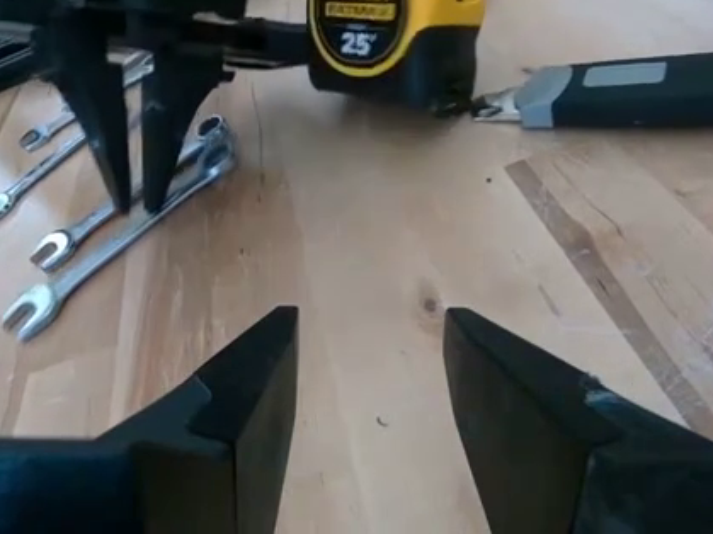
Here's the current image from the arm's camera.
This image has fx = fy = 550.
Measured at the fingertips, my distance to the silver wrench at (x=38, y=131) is 37.6 centimeters.
